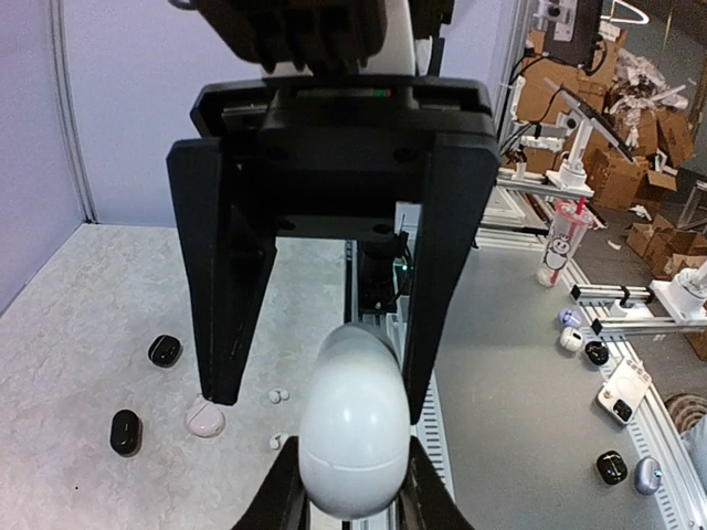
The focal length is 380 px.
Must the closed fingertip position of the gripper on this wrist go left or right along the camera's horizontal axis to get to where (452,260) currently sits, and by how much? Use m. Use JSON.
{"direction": "right", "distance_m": 0.026}

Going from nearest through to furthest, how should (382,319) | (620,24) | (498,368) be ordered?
(498,368) < (382,319) < (620,24)

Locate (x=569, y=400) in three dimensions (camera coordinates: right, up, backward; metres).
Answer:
(0.361, -0.232, -0.520)

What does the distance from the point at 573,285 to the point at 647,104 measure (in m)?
3.84

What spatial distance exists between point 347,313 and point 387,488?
0.59m

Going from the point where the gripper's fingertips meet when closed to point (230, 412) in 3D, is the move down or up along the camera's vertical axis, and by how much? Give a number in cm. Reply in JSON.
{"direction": "down", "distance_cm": 15.8}

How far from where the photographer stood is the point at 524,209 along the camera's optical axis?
1.08 metres

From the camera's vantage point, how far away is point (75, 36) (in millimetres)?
609

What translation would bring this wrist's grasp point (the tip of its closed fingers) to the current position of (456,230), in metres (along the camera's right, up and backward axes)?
(0.027, 0.060, -0.002)

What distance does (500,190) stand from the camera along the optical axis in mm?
1178

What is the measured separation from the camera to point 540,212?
3.545ft

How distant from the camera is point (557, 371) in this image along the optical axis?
0.57 m

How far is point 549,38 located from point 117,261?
1.07 m

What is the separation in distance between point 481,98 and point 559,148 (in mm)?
1295

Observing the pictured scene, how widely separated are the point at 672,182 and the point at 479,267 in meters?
4.26

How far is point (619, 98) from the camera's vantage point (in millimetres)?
2942

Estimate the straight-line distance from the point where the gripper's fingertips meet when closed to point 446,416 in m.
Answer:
0.46

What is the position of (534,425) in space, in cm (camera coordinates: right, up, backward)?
(27.6, -24.9, -48.2)

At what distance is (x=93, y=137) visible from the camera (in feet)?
2.50

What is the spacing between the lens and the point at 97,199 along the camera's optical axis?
0.86 metres

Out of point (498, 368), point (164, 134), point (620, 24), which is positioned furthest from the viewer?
point (620, 24)

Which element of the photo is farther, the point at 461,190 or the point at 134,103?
the point at 134,103

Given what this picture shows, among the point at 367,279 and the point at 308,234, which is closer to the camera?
the point at 308,234

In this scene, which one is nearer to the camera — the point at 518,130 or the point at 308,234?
the point at 308,234

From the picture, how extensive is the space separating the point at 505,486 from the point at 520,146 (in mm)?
1085

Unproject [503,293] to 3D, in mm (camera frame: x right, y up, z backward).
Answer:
(317, -69, -738)

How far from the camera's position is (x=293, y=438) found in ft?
0.29
